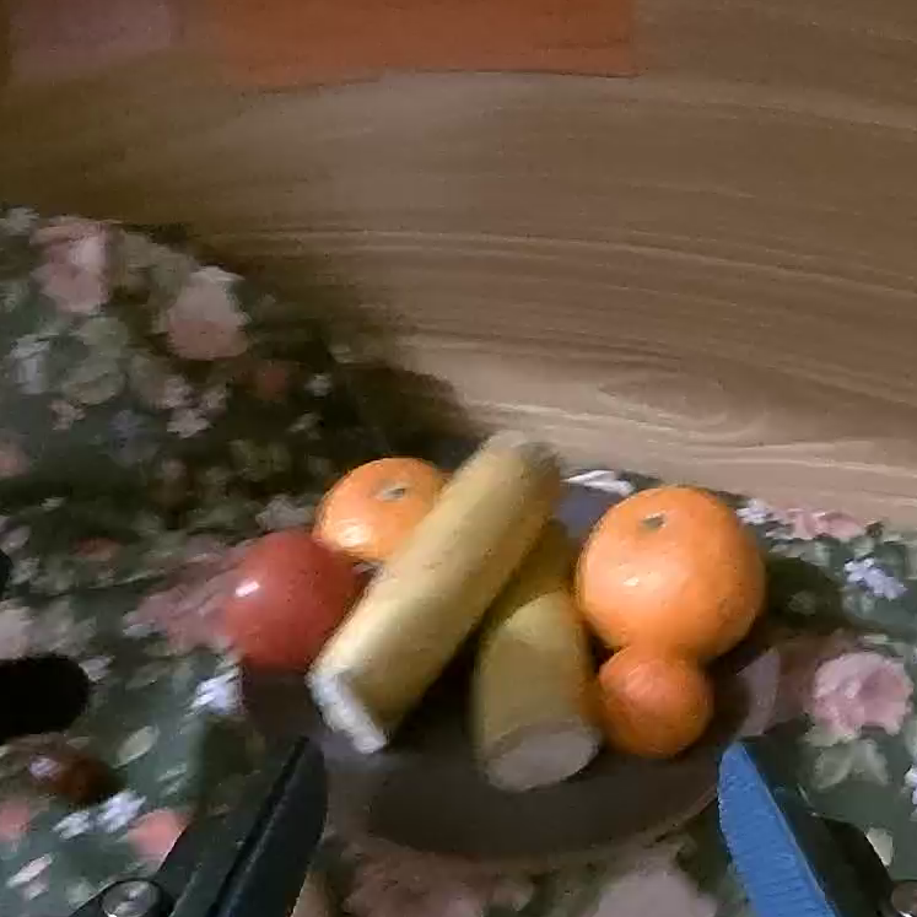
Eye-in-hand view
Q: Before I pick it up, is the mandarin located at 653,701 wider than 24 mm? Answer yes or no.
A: Yes
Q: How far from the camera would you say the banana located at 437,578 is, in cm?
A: 23.7 cm
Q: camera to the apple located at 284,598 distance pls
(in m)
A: 0.238 m
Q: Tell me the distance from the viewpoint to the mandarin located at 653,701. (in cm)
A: 22.5 cm
